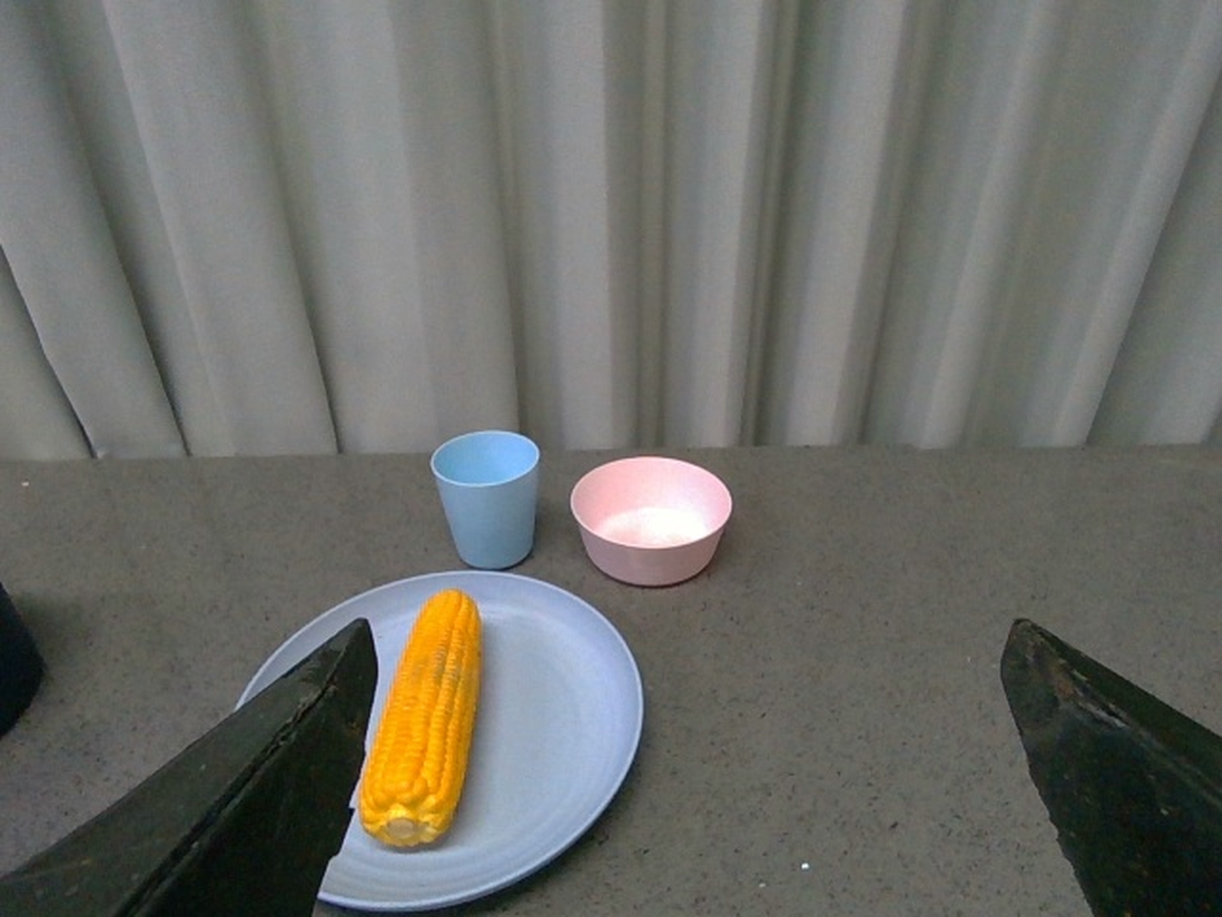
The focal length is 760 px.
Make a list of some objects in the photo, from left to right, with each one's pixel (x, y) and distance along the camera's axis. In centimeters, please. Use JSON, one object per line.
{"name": "black object", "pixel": [21, 663], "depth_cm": 46.1}
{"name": "gray curtain", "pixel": [228, 226], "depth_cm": 59.4}
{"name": "yellow corn cob", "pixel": [417, 759], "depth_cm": 36.1}
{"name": "blue cup", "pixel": [487, 482], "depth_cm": 58.6}
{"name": "light blue plate", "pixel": [560, 715], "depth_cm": 43.9}
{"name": "pink bowl", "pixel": [642, 520], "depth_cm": 61.2}

